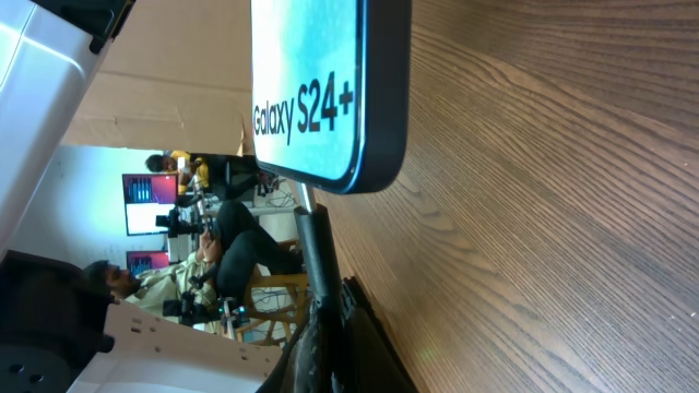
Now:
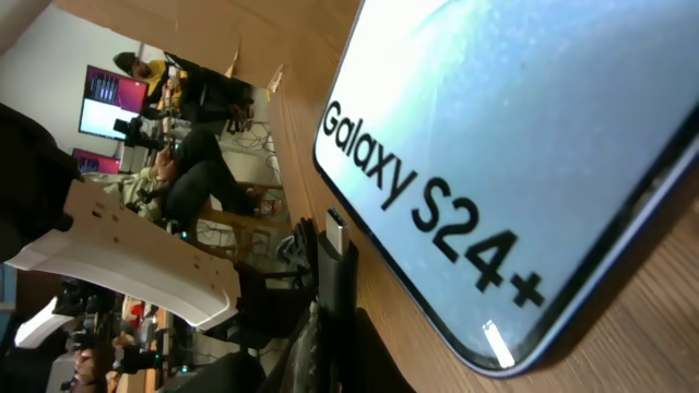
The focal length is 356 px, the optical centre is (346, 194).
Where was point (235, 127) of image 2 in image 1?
[264, 189]
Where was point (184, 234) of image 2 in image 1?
[241, 308]
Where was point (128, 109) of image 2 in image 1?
[165, 202]
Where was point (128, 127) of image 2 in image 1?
[168, 219]
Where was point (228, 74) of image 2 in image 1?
[240, 153]
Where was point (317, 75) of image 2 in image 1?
hidden
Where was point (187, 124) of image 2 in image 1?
[220, 201]
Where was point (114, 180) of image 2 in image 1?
[166, 273]
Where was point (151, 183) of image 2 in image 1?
[200, 267]
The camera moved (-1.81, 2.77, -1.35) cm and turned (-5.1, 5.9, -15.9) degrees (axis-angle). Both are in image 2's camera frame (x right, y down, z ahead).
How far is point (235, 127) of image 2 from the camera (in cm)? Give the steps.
Match in image 1: (264, 189)
Lens distortion: small
Corrected for the turn = (264, 189) rotated by (5.1, -5.9, 15.9) degrees = (233, 129)
Parallax in x = 233 − 235 = -2 px, too small to triangulate
Depth by eye ≈ 324.0 cm
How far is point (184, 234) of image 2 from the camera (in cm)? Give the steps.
Match in image 1: (241, 308)
Lens distortion: small
Corrected for the turn = (241, 308) rotated by (5.1, -5.9, 15.9) degrees = (179, 240)
Parallax in y = 240 − 234 = 6 px, too small to triangulate
Depth by eye ≈ 181.1 cm
